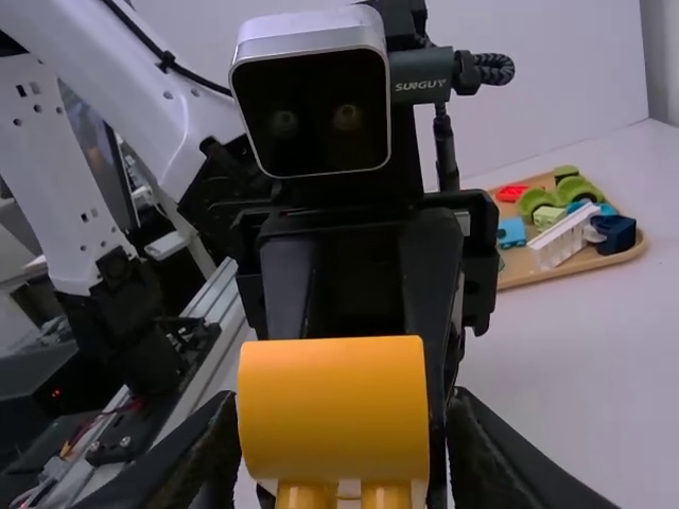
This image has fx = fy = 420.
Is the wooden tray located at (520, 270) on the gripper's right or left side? right
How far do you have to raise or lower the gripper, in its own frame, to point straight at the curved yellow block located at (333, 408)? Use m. 0.014 up
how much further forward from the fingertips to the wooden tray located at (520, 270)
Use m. 0.345
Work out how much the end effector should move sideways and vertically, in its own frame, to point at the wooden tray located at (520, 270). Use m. 0.199 right, 0.143 down
